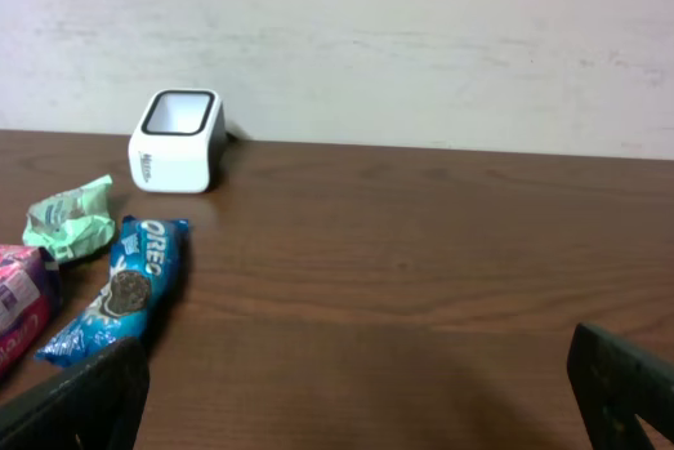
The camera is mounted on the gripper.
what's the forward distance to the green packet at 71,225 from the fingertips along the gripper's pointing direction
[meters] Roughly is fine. about 0.25 m
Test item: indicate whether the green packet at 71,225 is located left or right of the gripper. left
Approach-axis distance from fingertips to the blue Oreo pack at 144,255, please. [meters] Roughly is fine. about 0.20 m
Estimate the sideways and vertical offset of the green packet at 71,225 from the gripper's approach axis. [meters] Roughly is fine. 0.24 m to the left, 0.08 m down
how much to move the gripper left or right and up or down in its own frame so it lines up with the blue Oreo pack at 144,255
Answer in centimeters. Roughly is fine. 15 cm to the left, 8 cm down
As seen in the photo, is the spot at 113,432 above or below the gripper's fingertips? below
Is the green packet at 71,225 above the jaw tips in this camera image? yes
